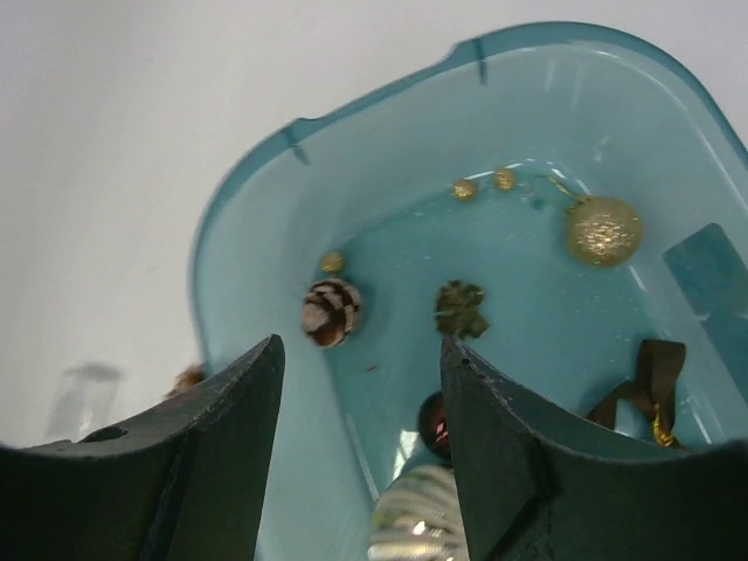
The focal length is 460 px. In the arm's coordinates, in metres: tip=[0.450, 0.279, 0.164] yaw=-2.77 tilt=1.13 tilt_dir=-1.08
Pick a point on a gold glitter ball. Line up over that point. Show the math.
Gold glitter ball: pixel (605, 227)
Where the gripper would land: (419, 370)
Gap right in the image ≈ 0.103 m
Gap up in the image ≈ 0.068 m
Image right, in the arm's axes = (cos(yaw), sin(yaw)) = (cos(-2.77), sin(-2.77)) = (-0.932, -0.363)
Image up, in the arm's axes = (-sin(yaw), cos(yaw)) = (0.363, -0.932)
Move = gap right × image right + gap up × image up = 0.103 × (-0.932, -0.363) + 0.068 × (0.363, -0.932) = (-0.071, -0.101) m
Target = tip + move = (0.450, 0.279) + (-0.071, -0.101) = (0.379, 0.178) m
Distance to move = √((-0.071)² + (-0.101)²) = 0.123 m
Lined up before the move (within 0.02 m)? 0.123 ≥ 0.02, so no
